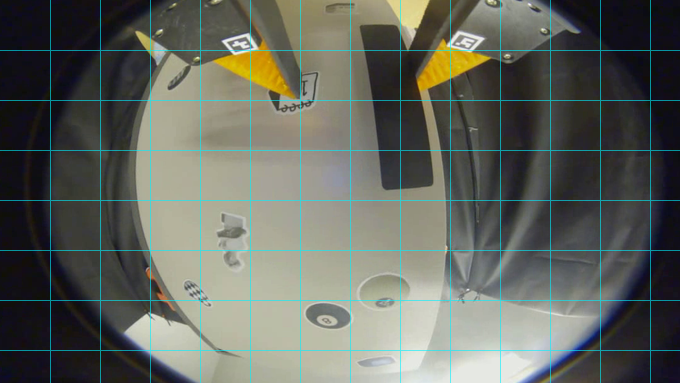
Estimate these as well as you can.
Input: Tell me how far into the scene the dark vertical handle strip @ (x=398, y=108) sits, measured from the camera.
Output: Around 11.6cm.
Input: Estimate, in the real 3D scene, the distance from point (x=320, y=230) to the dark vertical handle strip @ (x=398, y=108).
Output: Around 11.3cm.
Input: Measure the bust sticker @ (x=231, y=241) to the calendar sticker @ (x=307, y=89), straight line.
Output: Around 16.5cm.
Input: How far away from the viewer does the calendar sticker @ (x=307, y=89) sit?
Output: Around 14.0cm.
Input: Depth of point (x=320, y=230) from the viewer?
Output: Around 15.2cm.
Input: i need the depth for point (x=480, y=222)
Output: Around 73.5cm.
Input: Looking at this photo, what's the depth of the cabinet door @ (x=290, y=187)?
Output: Around 15.1cm.
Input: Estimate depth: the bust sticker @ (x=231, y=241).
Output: Around 16.8cm.
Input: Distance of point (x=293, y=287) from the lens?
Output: Around 16.3cm.
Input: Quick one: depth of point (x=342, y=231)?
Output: Around 14.9cm.
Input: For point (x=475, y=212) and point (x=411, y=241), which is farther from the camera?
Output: Point (x=475, y=212).
